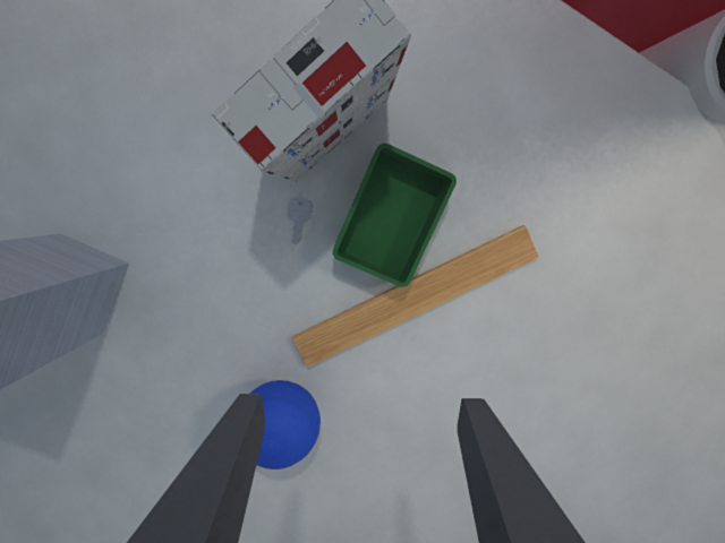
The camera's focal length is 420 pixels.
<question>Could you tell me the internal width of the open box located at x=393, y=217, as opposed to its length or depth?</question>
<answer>roughly 57 mm</answer>
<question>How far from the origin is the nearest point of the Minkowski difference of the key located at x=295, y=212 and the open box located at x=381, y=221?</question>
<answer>roughly 26 mm</answer>
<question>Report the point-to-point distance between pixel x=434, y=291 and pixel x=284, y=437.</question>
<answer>roughly 161 mm</answer>
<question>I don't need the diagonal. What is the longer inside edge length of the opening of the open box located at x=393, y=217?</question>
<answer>roughly 85 mm</answer>
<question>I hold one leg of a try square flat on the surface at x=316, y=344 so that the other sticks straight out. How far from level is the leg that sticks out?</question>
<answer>roughly 90°</answer>
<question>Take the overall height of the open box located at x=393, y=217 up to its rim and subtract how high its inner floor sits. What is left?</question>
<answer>roughly 29 mm</answer>
